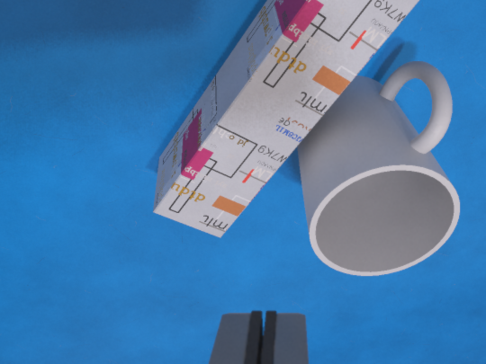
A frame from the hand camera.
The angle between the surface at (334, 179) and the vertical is 2 deg.
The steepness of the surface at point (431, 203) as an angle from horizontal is 87 deg.
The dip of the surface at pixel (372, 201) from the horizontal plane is 87 deg.
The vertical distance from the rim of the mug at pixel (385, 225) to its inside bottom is 0.09 m.
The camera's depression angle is 50 deg.
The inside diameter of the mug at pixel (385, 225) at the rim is 0.07 m.
